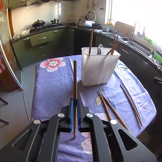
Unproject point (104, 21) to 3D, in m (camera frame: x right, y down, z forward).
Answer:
(0.526, -1.249, 1.208)

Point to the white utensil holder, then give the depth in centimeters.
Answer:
(100,67), 27.2 centimeters

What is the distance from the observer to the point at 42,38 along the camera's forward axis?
118.6cm

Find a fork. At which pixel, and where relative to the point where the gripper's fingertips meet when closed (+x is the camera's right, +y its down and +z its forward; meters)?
(98, 50), offset (0.081, -0.152, 0.143)

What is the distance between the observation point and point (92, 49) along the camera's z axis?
0.27 m

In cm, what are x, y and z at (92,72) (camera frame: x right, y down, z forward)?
(4.4, -3.1, 28.2)

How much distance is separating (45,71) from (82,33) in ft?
3.65

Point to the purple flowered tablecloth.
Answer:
[55, 79]

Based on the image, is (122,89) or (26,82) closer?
(122,89)

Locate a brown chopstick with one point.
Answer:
(75, 81)

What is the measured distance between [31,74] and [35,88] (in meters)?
1.35

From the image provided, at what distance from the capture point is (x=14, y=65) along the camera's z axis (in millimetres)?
968

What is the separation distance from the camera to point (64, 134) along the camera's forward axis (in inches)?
7.70

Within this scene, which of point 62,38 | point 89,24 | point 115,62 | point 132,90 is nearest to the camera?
point 115,62

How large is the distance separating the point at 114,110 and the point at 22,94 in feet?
4.46

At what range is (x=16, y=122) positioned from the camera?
0.69 meters

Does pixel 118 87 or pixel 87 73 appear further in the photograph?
pixel 118 87

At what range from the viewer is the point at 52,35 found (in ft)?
4.19

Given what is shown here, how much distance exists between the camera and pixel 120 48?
757mm

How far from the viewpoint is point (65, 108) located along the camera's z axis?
93 millimetres

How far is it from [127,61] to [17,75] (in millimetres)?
1691
